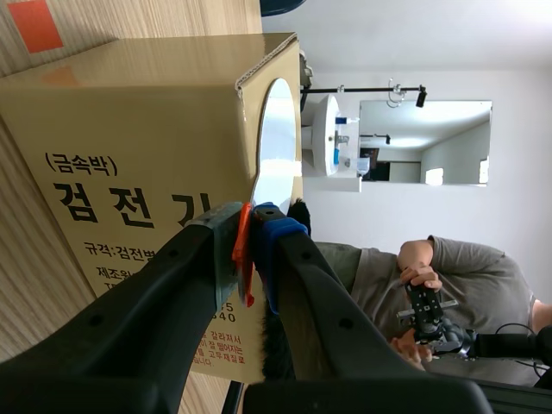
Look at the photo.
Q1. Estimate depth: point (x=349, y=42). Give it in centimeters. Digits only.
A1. 195.6

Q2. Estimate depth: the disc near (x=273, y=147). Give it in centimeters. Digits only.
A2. 14.0

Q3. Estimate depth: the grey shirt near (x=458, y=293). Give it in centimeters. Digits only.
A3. 87.6

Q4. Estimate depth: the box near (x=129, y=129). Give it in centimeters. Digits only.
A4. 11.8

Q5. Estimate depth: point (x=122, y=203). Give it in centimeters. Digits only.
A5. 14.0

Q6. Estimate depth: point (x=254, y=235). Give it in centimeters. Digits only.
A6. 10.5

